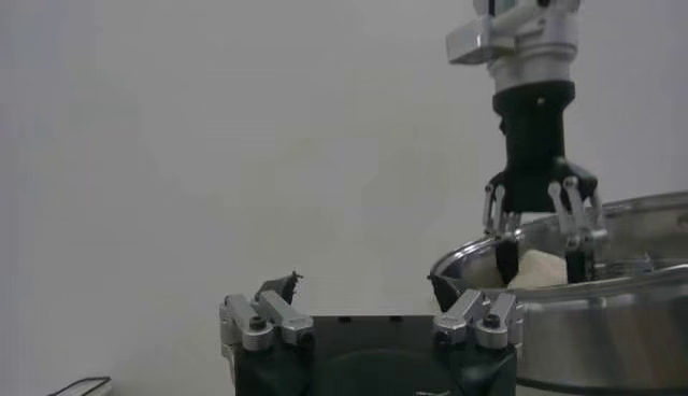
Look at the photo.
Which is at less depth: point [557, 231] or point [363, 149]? Point [557, 231], it seems.
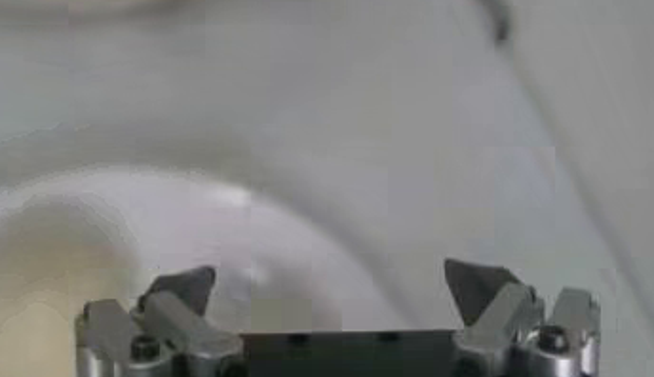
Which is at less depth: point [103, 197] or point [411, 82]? Point [103, 197], it seems.
